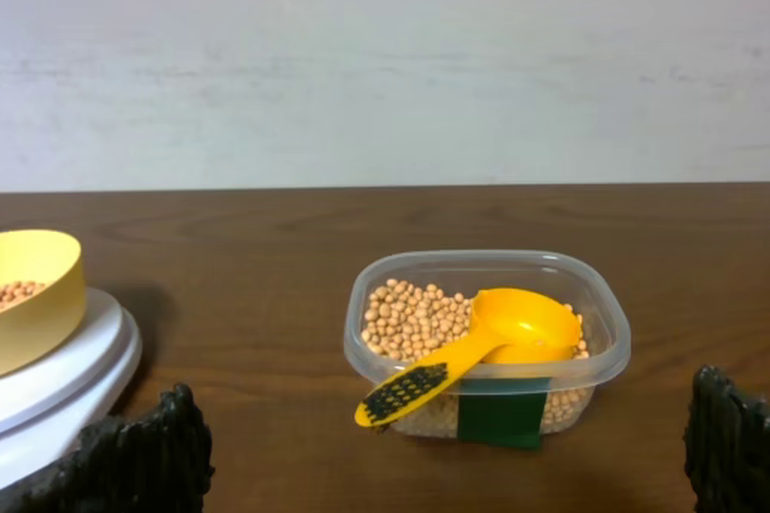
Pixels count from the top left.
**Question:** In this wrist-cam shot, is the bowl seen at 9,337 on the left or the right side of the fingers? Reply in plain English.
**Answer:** Aligning the TCP with the bowl seen at 9,337 requires a shift to the left.

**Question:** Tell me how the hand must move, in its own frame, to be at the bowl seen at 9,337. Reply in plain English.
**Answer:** Measured from the fingertips in the gripper's own frame, the bowl seen at 9,337 lies 23.3 cm left, 7.6 cm down and 14.7 cm forward.

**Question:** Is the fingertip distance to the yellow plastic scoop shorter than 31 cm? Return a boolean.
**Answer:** true

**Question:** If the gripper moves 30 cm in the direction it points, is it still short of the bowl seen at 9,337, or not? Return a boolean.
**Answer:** false

